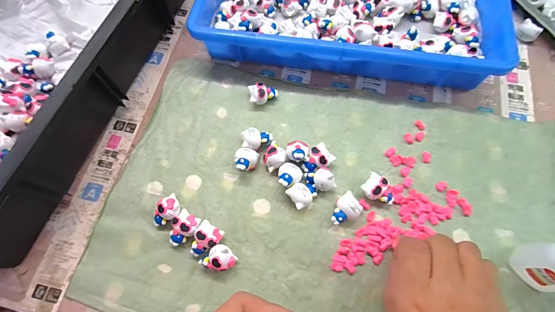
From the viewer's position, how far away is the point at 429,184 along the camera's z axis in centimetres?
33.1

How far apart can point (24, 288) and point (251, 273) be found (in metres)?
0.229

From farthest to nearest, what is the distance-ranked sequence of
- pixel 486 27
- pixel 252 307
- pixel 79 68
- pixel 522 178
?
pixel 486 27 → pixel 522 178 → pixel 79 68 → pixel 252 307

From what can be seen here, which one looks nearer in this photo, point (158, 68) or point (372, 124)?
point (372, 124)

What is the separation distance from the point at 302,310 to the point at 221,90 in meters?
0.269

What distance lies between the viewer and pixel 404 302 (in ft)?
0.749

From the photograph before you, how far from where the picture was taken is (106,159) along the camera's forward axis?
0.354 m

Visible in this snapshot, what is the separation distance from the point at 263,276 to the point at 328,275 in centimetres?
6.4

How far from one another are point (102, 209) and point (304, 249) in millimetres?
223

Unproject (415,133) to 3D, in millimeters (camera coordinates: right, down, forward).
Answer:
(162, -27, 354)

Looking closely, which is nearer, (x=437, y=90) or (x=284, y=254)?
(x=284, y=254)

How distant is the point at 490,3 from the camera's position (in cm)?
37.5

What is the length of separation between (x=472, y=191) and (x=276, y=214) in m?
0.214

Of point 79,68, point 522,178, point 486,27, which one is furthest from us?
point 486,27

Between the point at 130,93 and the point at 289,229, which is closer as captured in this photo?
the point at 289,229

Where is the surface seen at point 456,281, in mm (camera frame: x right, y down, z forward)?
(136, 95, 229)

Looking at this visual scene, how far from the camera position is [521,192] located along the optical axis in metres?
0.323

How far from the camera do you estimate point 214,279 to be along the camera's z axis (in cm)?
30.0

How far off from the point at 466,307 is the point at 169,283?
0.259m

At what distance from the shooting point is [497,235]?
0.308 metres

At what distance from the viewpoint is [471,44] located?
35.8cm

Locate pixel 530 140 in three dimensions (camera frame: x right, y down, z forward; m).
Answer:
(0.289, -0.017, 0.345)

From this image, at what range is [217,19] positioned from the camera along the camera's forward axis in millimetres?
398
